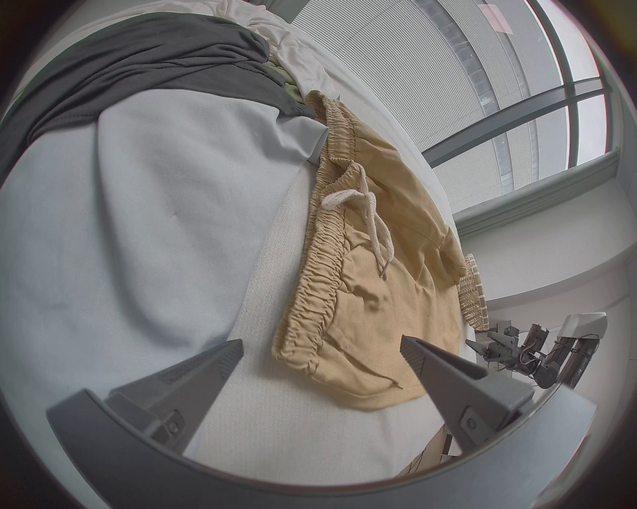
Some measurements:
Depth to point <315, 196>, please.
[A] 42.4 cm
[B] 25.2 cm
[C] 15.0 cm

C

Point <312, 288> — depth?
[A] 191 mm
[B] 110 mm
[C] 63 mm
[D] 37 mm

B

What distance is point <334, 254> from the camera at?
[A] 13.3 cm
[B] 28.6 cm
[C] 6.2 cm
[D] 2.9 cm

A

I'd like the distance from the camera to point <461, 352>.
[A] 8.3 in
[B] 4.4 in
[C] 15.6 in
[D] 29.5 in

C

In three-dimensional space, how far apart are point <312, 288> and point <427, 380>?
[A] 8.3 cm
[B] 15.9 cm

A

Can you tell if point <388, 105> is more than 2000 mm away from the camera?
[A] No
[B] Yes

A

